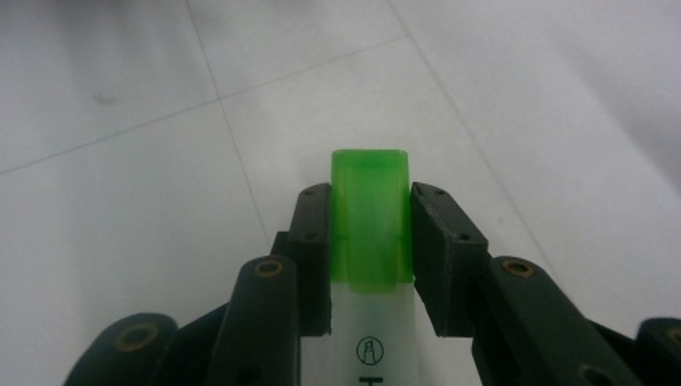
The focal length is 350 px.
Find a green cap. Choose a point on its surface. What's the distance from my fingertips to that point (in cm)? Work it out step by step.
Where the fingertips would meet: at (367, 219), depth ≈ 11.2 cm
Green cap: at (370, 172), depth ≈ 8.7 cm
Forward = object depth − fingertip depth = 8.7 − 11.2 = -2.5 cm
Right of the fingertips ≈ -0.1 cm
Down from the fingertips ≈ -1.3 cm
Total distance = √(forward² + right² + down²) = √((-2.5)² + (-0.1)² + (-1.3)²) = 2.8 cm
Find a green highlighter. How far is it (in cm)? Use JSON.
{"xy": [371, 277], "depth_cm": 7.8}
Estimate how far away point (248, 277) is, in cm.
6.6
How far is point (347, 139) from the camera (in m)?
0.145
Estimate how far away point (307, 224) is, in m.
0.079
